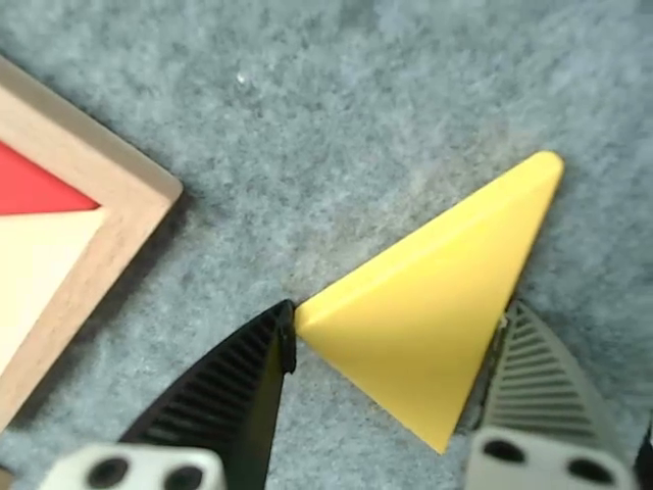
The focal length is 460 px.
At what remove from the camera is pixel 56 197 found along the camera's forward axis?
0.091 m

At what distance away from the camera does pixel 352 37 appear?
82 millimetres

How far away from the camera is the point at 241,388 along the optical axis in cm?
9.5

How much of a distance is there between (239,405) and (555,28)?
0.296 feet

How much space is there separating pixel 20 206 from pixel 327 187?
0.062 metres

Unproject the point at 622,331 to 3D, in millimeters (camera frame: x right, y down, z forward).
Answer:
(76, 22, 118)

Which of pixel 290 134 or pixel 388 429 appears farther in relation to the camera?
pixel 388 429

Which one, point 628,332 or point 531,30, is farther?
point 628,332

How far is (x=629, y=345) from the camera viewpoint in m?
0.121

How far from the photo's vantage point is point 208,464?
7.2cm

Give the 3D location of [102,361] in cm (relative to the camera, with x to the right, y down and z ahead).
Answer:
(-6.4, 3.3, 13.2)

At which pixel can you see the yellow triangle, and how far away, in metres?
[428, 327], 0.110 metres

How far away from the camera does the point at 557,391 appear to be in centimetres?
8.6

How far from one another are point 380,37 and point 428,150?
0.024 meters

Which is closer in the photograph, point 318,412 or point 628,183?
point 628,183

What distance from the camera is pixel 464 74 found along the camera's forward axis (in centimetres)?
8.5

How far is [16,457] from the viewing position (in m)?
0.161

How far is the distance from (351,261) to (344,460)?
82 mm
